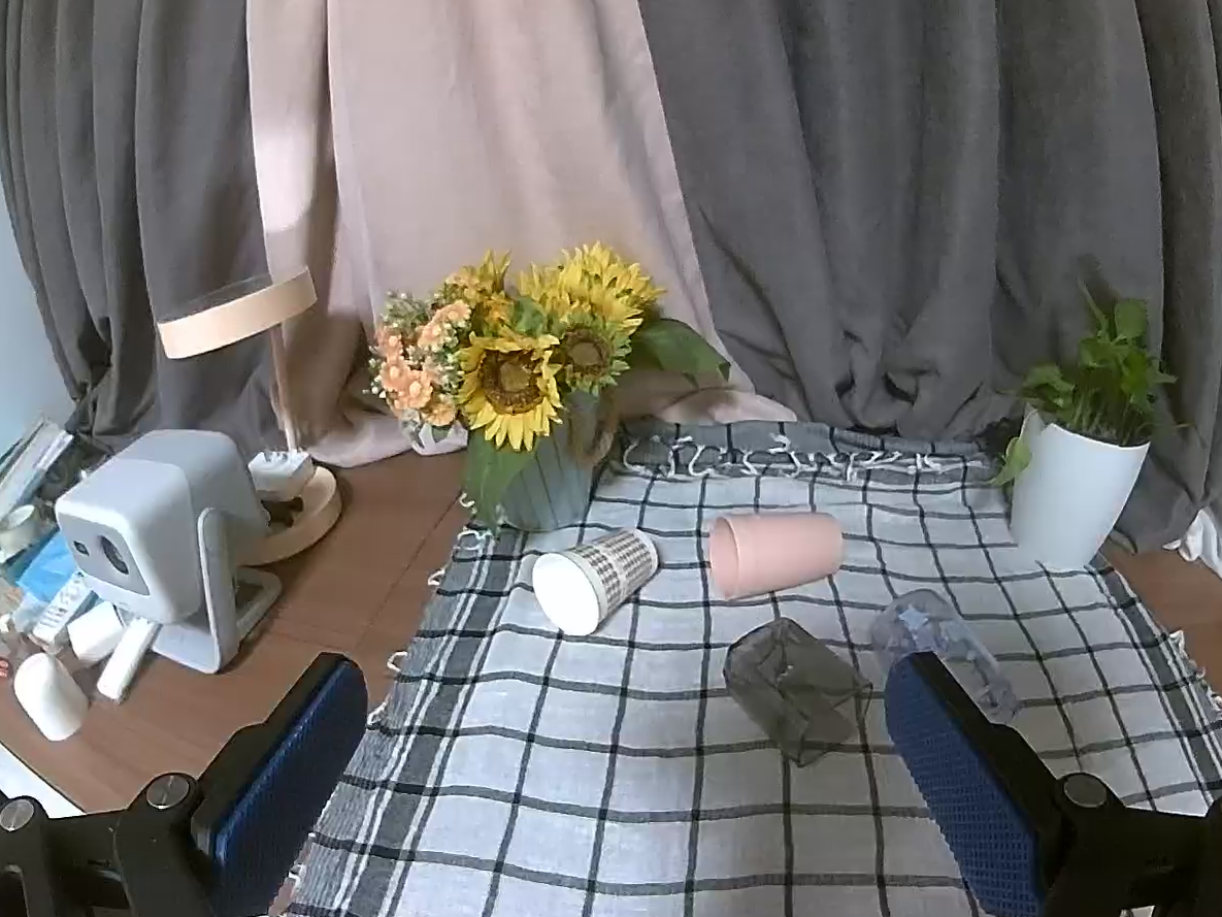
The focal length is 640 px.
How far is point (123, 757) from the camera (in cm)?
38.0
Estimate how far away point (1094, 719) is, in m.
0.377
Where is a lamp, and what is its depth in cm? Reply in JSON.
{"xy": [245, 309], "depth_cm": 49.5}
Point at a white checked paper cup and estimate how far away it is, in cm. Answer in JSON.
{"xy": [589, 580], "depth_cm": 49.1}
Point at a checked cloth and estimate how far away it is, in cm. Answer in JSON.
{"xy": [560, 841], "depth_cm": 35.4}
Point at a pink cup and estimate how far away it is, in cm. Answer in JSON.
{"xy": [755, 552], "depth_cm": 51.2}
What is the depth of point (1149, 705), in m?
0.372
